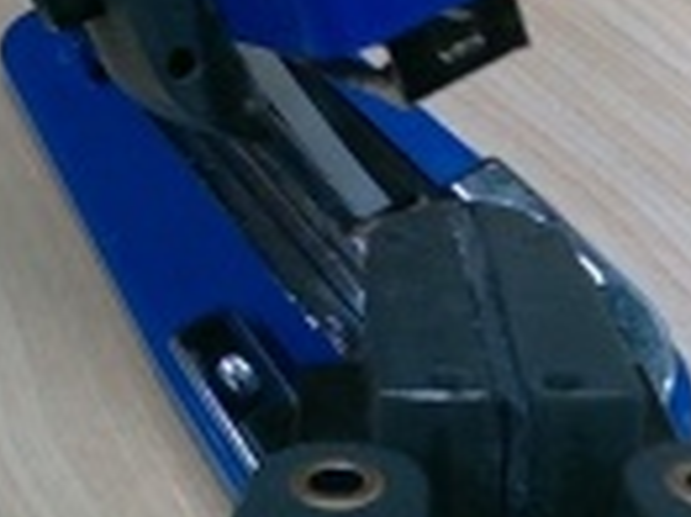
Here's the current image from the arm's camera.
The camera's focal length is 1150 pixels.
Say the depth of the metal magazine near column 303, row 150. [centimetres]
That's 13.5cm.
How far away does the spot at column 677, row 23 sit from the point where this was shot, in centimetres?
Estimated at 19.8cm.
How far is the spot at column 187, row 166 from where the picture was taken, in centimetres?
Depth: 16.3cm.
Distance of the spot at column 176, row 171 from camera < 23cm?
Yes
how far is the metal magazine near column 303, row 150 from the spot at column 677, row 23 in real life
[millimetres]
Somewhere around 93mm.
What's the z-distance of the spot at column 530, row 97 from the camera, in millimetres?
190mm from the camera.
